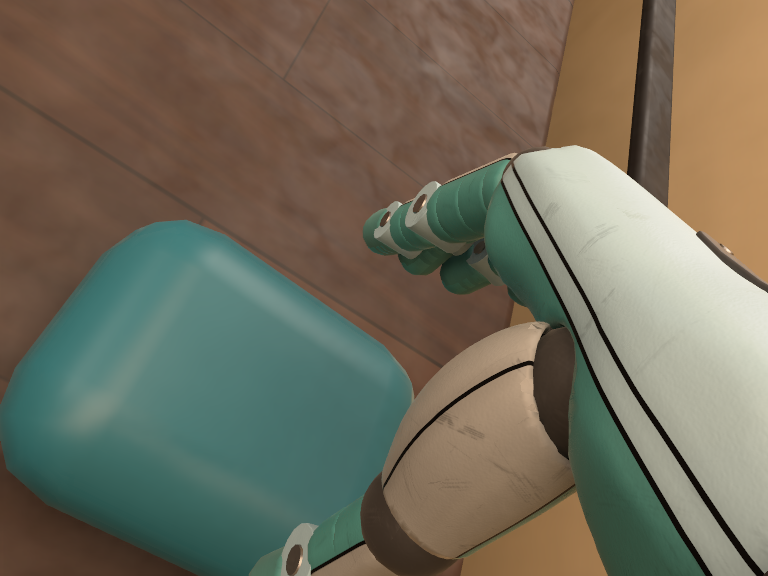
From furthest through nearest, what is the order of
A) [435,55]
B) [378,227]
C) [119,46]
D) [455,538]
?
1. [435,55]
2. [119,46]
3. [378,227]
4. [455,538]

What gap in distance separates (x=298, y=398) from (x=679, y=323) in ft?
0.70

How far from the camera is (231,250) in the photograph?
28.7 centimetres

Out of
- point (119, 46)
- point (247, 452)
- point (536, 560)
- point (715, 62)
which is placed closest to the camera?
point (247, 452)

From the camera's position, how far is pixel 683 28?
134.9 centimetres

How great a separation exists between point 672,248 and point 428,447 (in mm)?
51

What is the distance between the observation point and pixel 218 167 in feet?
1.26

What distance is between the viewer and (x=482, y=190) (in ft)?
0.49

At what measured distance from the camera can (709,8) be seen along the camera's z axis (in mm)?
1310

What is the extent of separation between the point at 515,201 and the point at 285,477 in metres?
0.18

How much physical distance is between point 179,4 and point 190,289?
238 mm

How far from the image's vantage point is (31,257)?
0.31m

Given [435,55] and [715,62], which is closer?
[435,55]

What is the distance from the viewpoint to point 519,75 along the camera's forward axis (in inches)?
24.32

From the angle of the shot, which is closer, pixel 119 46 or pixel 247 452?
pixel 247 452

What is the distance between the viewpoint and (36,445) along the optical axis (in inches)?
8.94

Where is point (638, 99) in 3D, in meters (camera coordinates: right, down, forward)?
(0.275, -0.203, 0.675)

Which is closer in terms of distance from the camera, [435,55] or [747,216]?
[435,55]

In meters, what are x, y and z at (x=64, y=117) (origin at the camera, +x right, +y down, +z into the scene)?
(-0.172, -0.092, 0.337)

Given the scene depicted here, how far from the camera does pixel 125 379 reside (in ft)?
0.78

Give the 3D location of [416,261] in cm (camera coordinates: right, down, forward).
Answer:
(1.2, -1.0, 22.5)

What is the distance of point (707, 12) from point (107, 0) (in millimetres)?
1320

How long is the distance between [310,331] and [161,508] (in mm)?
97
